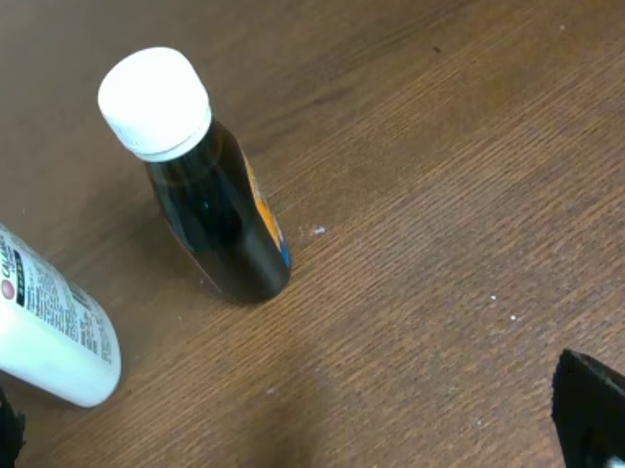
- What planar nudge makes the fingers point straight at the white cap @ column 154, row 105? Tell me briefly.
- Jog 2.9cm left and 3.2cm up.
- Distance of the white cap @ column 154, row 105 from the lens? Tell me briefly.
- 15.0cm or so.
